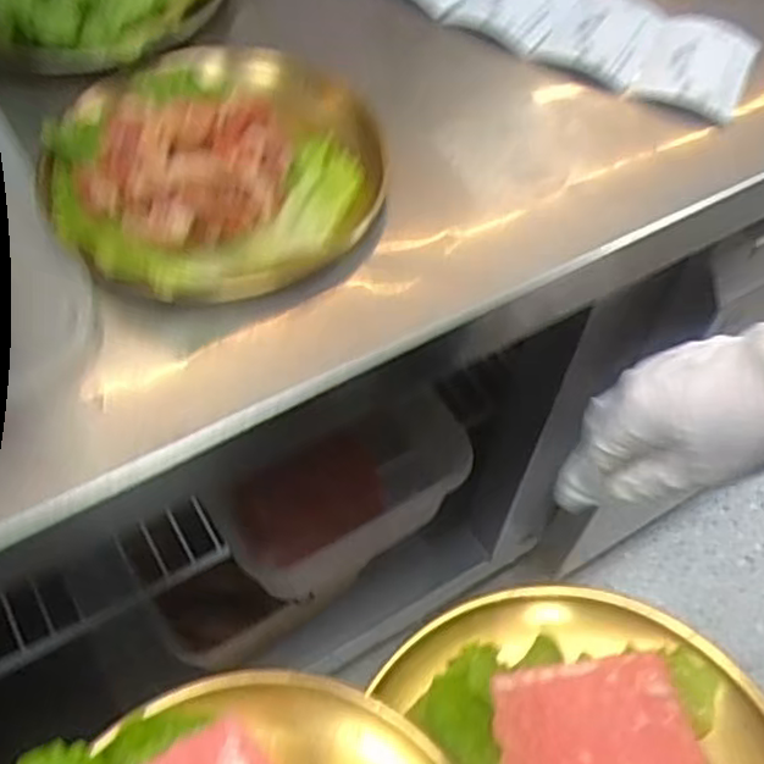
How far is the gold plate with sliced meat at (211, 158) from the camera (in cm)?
39.2
